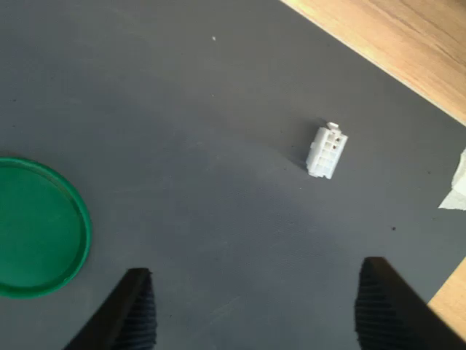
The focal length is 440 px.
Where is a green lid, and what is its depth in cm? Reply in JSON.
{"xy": [44, 215], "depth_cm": 26.5}
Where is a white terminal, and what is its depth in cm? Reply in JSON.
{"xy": [328, 146], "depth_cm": 23.5}
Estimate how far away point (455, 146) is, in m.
0.257
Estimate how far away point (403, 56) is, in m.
0.247
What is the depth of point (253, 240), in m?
0.270
